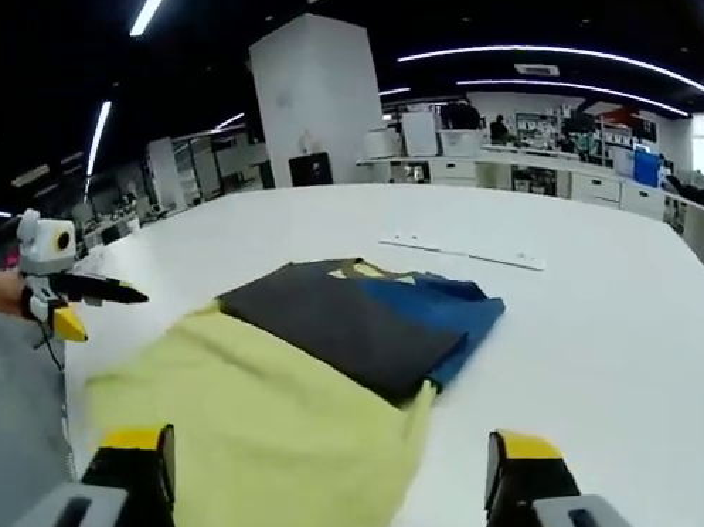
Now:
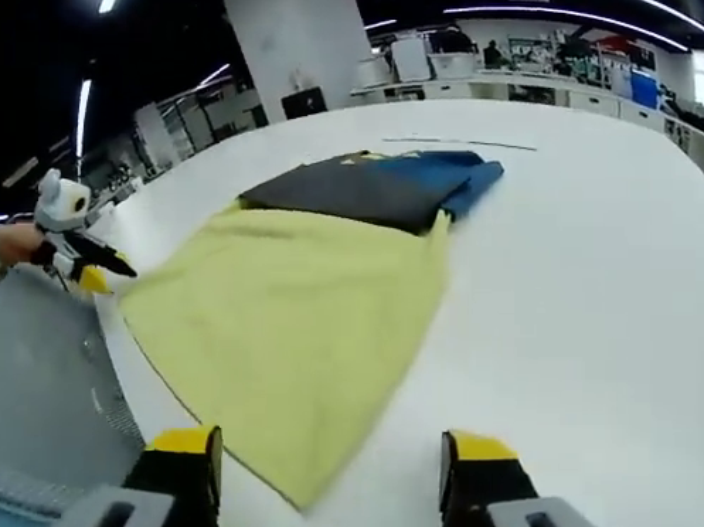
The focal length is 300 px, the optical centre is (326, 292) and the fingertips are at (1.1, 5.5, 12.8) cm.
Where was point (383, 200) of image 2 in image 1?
[368, 352]
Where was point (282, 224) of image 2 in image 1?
[258, 351]
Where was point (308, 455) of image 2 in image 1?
out of view
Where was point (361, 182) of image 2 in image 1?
[349, 312]
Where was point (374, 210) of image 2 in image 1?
[358, 363]
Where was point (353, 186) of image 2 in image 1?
[339, 317]
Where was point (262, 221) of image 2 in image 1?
[238, 340]
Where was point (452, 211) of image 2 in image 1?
[439, 383]
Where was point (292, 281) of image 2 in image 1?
[256, 441]
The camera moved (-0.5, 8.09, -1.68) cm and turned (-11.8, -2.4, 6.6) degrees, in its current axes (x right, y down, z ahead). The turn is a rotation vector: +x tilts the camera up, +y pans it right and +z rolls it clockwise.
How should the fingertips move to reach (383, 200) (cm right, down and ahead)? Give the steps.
Same point in image 1: (368, 352)
Lens distortion: small
With the camera's turn undone = (368, 352) rotated by (11.8, 2.4, -6.6) degrees = (383, 284)
Shift in y = 284 − 200 = 84 px
Pixels from centre = 284 − 292 = -8 px
Depth = (focal length × move down − pixels from centre × move ahead) / shift = (300 × 8.09 − (-8) × (-1.68)) / 84 = (2427 − 13.44) / 84 = 2413.56 / 84 = 28.7 cm
Right of the camera ≈ 5.7 cm
Down from the camera ≈ -9.3 cm
From the fingertips = (right, down, depth) − fingertips = (5.7, -9.3, 28.7) − (1.1, 5.5, 12.8) = (4.6, -14.8, 15.9) cm
Between the fingers? no
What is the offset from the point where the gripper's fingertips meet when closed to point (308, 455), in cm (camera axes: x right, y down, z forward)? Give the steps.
Same point in image 1: out of view, so can't triangulate
Estimated depth ≈ 12.7 cm
Right of the camera ≈ -0.8 cm
Down from the camera ≈ 7.7 cm
From the fingertips = (right, down, depth) − fingertips = (-0.8, 7.7, 12.7) − (1.1, 5.5, 12.8) = (-1.9, 2.2, -0.1) cm
Between the fingers? no
